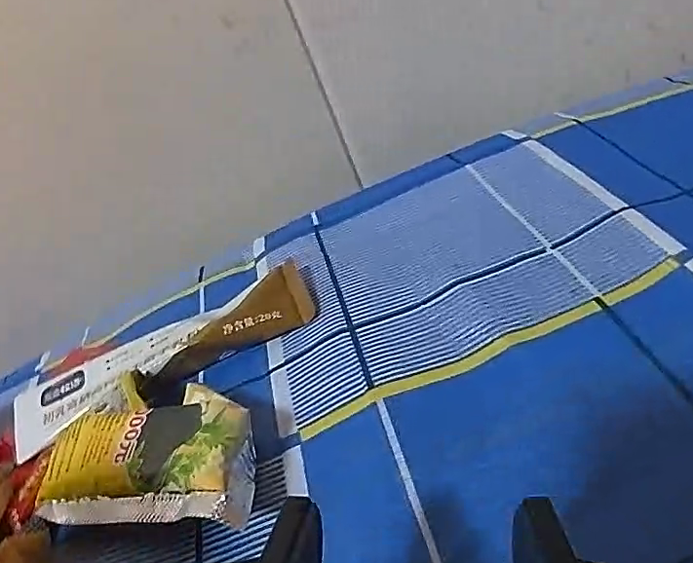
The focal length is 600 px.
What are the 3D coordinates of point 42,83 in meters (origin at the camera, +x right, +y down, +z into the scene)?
(-0.203, -0.135, 0.348)

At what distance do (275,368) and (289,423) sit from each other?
0.039 meters

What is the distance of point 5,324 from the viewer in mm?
414

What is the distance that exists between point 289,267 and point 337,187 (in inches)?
5.36

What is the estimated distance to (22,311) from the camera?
0.413m

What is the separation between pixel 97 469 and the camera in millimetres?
205

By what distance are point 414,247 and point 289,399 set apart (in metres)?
0.102

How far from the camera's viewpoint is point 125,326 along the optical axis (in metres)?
0.358

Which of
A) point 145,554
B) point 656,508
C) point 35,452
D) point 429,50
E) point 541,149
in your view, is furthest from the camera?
point 429,50

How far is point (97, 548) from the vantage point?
0.692 ft

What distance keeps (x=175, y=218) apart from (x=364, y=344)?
218 mm

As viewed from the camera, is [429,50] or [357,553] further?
[429,50]

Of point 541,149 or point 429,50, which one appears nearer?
point 541,149

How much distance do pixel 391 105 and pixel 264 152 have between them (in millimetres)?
92

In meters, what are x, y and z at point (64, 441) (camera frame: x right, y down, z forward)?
(-0.122, 0.064, 0.231)

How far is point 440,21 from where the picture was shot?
0.382 m

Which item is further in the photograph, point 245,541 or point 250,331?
point 250,331

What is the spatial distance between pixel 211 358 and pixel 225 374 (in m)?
0.015

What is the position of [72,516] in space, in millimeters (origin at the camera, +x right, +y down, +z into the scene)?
(-110, 88, 206)

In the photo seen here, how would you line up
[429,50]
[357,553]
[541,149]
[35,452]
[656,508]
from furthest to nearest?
[429,50] > [541,149] > [35,452] > [357,553] > [656,508]

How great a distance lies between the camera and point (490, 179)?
0.325 meters

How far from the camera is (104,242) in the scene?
40.5 cm

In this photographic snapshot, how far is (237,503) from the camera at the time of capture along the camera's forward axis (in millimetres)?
182
